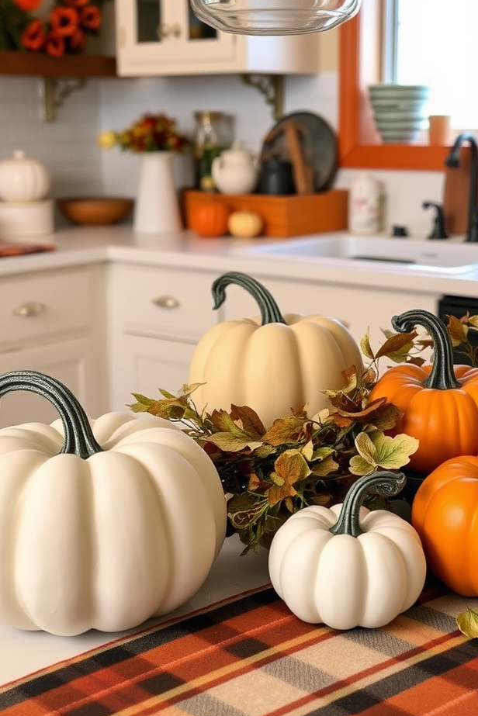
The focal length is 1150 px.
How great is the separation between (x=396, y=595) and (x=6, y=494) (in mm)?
338

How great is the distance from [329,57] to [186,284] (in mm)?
1032

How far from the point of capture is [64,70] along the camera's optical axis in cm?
400

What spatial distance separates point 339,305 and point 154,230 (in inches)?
43.6

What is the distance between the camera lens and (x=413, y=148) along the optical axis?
373 cm

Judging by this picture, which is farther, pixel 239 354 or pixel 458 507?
pixel 239 354

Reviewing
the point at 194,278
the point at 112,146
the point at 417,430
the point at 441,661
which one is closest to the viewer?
the point at 441,661

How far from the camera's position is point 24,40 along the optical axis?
12.7ft

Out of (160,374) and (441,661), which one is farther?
(160,374)

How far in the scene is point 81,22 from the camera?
162 inches

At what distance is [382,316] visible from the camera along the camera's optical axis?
2990 mm

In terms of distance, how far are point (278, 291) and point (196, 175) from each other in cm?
116

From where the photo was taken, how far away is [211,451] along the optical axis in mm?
1132

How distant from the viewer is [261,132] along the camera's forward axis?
408 cm

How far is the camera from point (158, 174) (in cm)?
397

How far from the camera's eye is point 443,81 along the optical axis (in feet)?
12.4

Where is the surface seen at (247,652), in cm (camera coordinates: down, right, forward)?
(25, 1, 97)

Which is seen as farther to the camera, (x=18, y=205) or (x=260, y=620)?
(x=18, y=205)

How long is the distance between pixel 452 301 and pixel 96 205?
173 cm

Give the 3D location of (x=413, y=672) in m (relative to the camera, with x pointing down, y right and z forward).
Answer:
(0.25, 0.14, 0.93)

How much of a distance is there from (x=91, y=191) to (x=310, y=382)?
3.43m

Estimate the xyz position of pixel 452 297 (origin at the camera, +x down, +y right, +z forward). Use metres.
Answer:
(-0.15, 0.54, 2.87)

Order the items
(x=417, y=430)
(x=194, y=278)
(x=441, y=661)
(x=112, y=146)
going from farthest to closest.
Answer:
(x=112, y=146) > (x=194, y=278) > (x=417, y=430) > (x=441, y=661)
